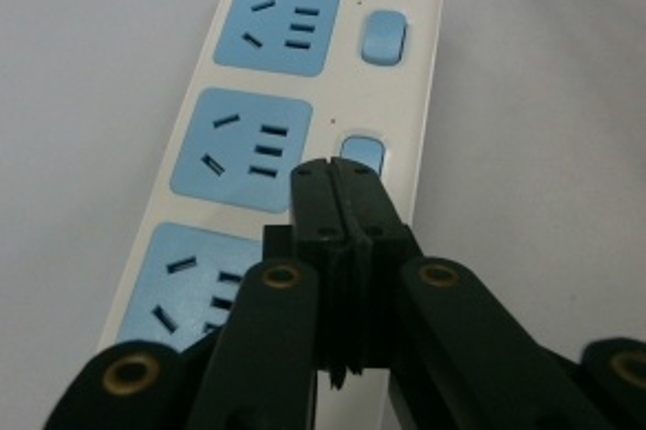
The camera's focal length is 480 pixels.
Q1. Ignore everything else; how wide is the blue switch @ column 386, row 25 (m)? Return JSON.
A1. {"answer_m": 0.012}

